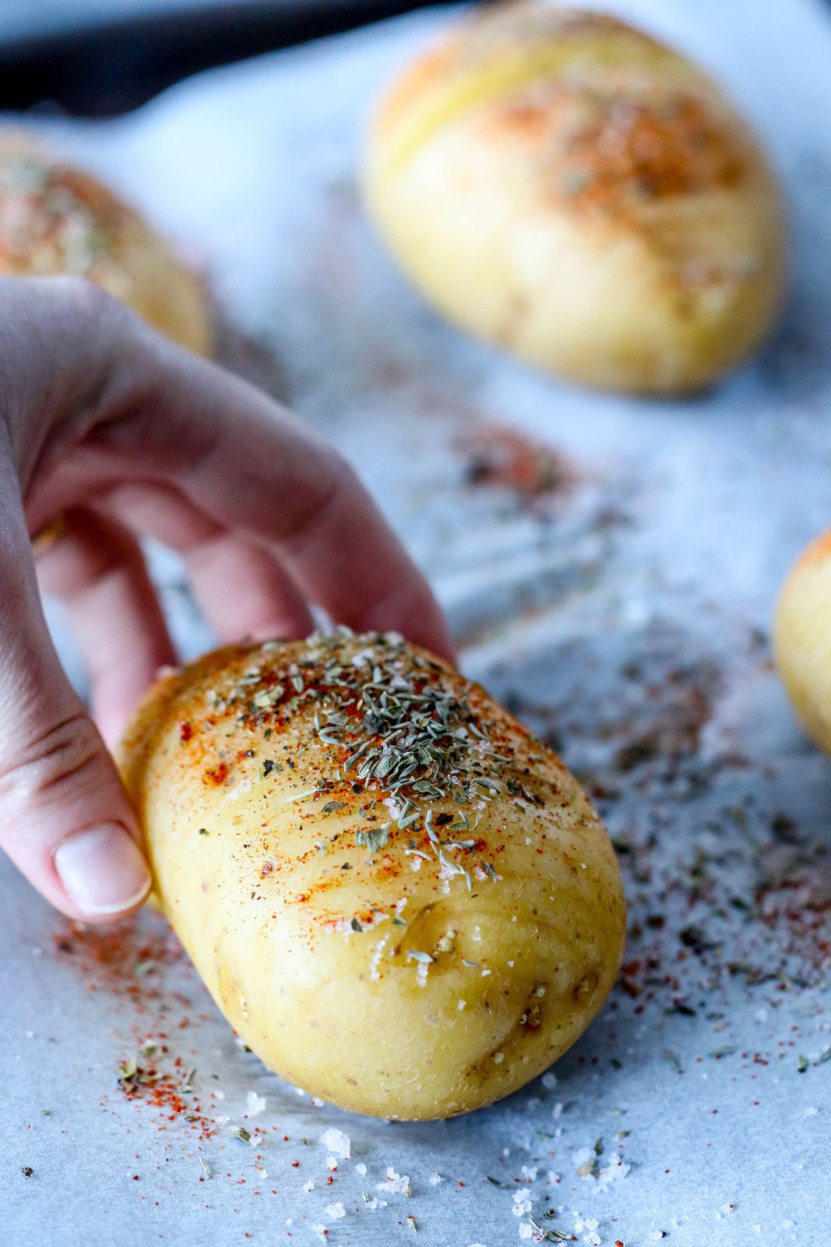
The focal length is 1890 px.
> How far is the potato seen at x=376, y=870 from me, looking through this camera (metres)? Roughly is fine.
Approximately 0.26 metres.
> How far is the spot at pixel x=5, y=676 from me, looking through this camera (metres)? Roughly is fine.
Approximately 0.27 metres.
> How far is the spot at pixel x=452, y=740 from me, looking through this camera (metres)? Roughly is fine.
Approximately 0.28 metres.
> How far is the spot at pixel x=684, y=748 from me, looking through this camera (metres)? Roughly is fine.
Approximately 0.37 metres.
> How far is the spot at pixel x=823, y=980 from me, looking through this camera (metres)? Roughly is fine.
Approximately 0.31 metres.
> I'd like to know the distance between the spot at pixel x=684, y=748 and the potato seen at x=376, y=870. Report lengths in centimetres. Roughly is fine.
Approximately 12 centimetres.
